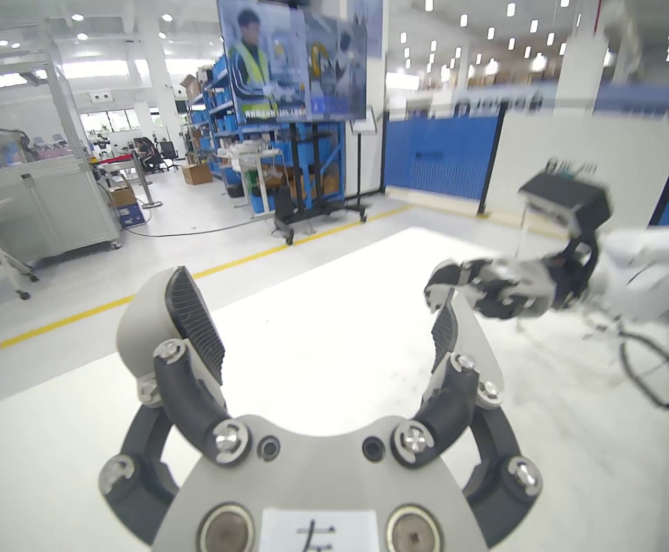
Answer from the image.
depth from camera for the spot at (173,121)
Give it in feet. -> roughly 19.0 ft
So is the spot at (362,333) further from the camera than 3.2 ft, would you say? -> nope
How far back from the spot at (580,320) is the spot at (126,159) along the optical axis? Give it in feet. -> roughly 11.3 ft
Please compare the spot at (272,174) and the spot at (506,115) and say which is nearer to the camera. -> the spot at (506,115)
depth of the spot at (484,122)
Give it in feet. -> roughly 8.3 ft
